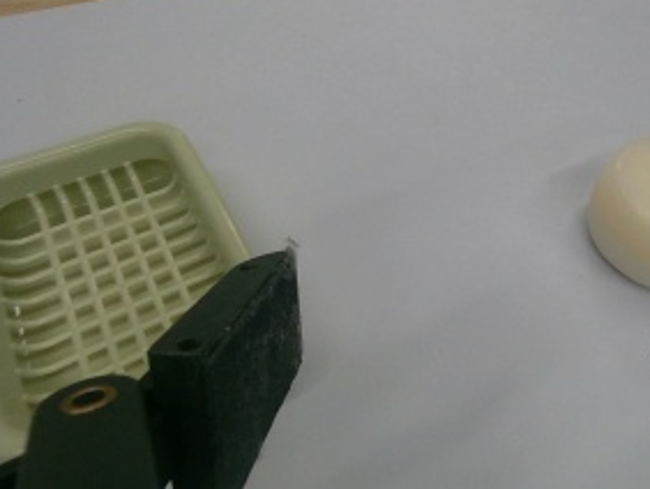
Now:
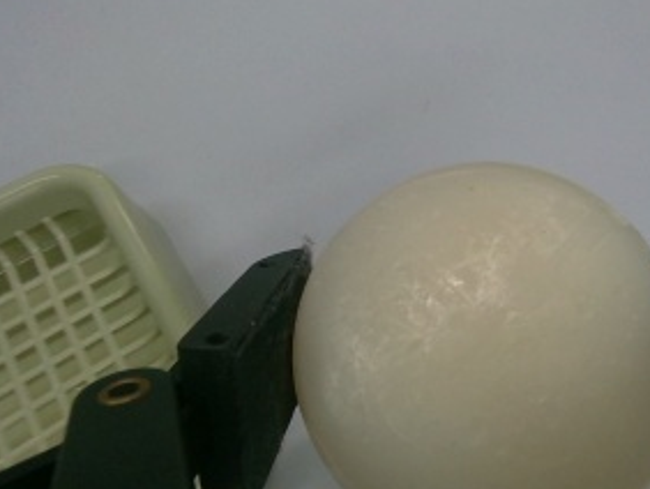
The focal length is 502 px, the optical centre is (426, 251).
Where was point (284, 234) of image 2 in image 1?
[315, 200]
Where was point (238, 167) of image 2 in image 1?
[280, 150]
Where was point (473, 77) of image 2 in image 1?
[477, 101]
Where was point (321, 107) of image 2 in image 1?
[352, 113]
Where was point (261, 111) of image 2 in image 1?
[302, 112]
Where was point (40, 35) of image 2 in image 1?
[124, 45]
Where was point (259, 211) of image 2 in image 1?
[295, 182]
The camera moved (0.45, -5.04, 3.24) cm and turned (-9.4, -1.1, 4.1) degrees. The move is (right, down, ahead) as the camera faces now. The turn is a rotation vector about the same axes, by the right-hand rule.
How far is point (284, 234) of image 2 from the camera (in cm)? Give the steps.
Same point in image 1: (315, 200)
Lens distortion: small
Corrected for the turn = (315, 200) rotated by (9.4, 1.1, -4.1) degrees = (316, 123)
Parallax in y = 123 − 234 = -111 px
Pixels from centre = 123 − 251 = -128 px
Depth = (focal length × move down − pixels from centre × move ahead) ÷ parallax = (502 × (-5.04) − (-128) × 3.24) ÷ (-111) = (-2530.08 − (-414.72)) ÷ (-111) = -2115.36 ÷ (-111) = 19.1 cm
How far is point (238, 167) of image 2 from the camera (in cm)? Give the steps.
Same point in image 1: (280, 150)
Lens distortion: small
Corrected for the turn = (280, 150) rotated by (9.4, 1.1, -4.1) degrees = (274, 73)
Parallax in y = 73 − 167 = -94 px
Pixels from centre = 73 − 251 = -178 px
Depth = (focal length × move down − pixels from centre × move ahead) ÷ parallax = (502 × (-5.04) − (-178) × 3.24) ÷ (-94) = (-2530.08 − (-576.72)) ÷ (-94) = -1953.36 ÷ (-94) = 20.8 cm
